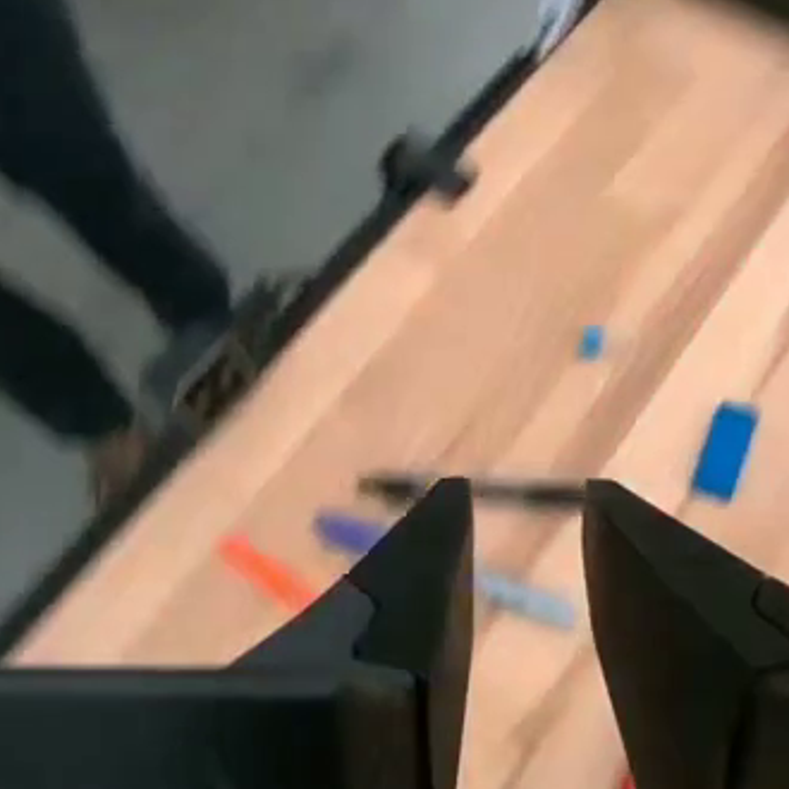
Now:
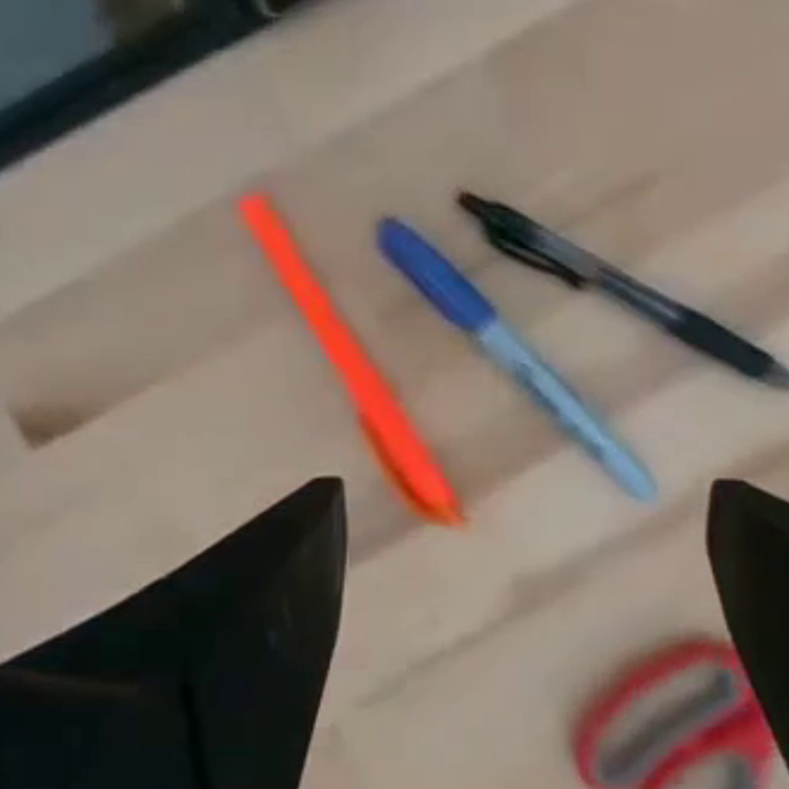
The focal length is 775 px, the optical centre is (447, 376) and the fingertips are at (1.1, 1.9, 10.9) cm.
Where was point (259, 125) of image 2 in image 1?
[215, 500]
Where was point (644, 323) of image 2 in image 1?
[514, 505]
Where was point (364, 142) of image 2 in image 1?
[284, 480]
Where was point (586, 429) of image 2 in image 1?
[507, 592]
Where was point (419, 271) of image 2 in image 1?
[352, 538]
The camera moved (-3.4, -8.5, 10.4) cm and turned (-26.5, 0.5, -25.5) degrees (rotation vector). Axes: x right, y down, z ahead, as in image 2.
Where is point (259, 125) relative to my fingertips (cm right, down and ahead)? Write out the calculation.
Same point in image 1: (215, 500)
Lens distortion: small
Without the rotation = (215, 500) rotated by (26.5, -0.5, 25.5) degrees = (243, 20)
Parallax in y = 20 - 125 = -105 px
Pixels from centre = 20 - 376 = -356 px
Depth = (focal length * move down - pixels from centre * move ahead) / parallax = (775 * (-8.5) - (-356) * 10.4) / (-105) = (-6587.5 - (-3702.4)) / (-105) = -2885.1 / (-105) = 27.5 cm
Right of the camera = (x - centre x) * depth / focal length = (259 - 447) * 27.5 / 775 = -6.7 cm
Down from the camera = (y - centre y) * depth / focal length = (125 - 376) * 27.5 / 775 = -8.9 cm
From the fingertips = (right, down, depth) - fingertips = (-6.7, -8.9, 27.5) - (1.1, 1.9, 10.9) = (-7.8, -10.8, 16.6) cm
If I closed now, would that point be between the fingertips? no
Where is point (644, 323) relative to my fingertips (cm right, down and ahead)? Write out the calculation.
Same point in image 1: (514, 505)
Lens distortion: small
Without the rotation = (514, 505) rotated by (26.5, -0.5, 25.5) degrees = (526, 166)
Parallax in y = 166 - 323 = -157 px
Pixels from centre = 166 - 376 = -210 px
Depth = (focal length * move down - pixels from centre * move ahead) / parallax = (775 * (-8.5) - (-210) * 10.4) / (-157) = (-6587.5 - (-2184)) / (-157) = -4403.5 / (-157) = 28.0 cm
Right of the camera = (x - centre x) * depth / focal length = (644 - 447) * 28.0 / 775 = 7.1 cm
Down from the camera = (y - centre y) * depth / focal length = (323 - 376) * 28.0 / 775 = -1.9 cm
From the fingertips = (right, down, depth) - fingertips = (7.1, -1.9, 28.0) - (1.1, 1.9, 10.9) = (6.0, -3.8, 17.1) cm
If I closed now, would that point be between the fingertips? no
